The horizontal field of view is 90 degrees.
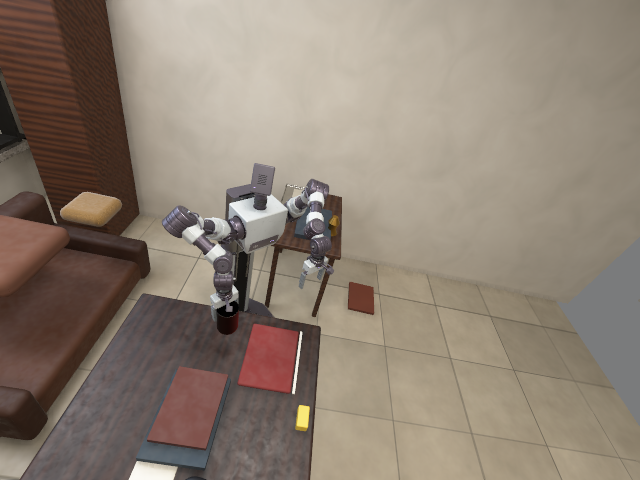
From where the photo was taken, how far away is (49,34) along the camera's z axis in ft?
6.353

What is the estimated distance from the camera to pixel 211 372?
144.6cm

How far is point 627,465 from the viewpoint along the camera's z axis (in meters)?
2.416

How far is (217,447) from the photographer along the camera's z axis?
1277 mm

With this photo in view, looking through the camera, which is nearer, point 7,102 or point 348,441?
point 348,441

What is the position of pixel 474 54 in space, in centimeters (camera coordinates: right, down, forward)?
(110.3, -132.4, 230.1)

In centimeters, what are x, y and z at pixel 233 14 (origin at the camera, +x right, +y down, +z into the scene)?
(-60.2, -156.9, 224.3)

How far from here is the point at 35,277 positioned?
2.305 m

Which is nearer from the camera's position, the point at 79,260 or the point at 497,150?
the point at 79,260

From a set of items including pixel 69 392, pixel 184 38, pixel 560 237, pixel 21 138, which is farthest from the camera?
pixel 560 237

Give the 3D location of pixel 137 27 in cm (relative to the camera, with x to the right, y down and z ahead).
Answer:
(-131.7, -153.4, 232.7)

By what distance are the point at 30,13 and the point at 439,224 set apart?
337.9 cm

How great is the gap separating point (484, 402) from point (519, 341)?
3.034 ft

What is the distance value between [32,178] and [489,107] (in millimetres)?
4128

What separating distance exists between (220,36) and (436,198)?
7.309 ft

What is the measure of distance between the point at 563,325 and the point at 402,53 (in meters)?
3.254

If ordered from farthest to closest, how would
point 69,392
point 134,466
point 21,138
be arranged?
1. point 21,138
2. point 69,392
3. point 134,466

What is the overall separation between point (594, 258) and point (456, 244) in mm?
1445

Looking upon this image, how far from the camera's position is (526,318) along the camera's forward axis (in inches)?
135.18

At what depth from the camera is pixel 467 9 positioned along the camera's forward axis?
2145mm

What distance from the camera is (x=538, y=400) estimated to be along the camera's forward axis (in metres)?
2.684

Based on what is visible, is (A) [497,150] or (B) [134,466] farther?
(A) [497,150]

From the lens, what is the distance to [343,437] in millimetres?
2138
